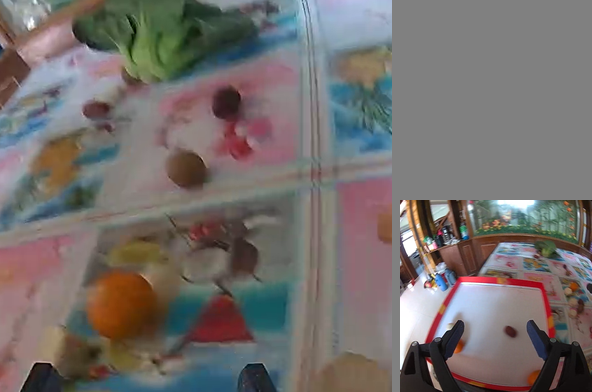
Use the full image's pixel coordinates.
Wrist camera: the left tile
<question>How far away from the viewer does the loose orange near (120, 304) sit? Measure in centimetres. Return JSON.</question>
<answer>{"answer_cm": 19}</answer>
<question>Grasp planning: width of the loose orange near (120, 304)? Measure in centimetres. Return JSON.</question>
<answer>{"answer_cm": 3}</answer>
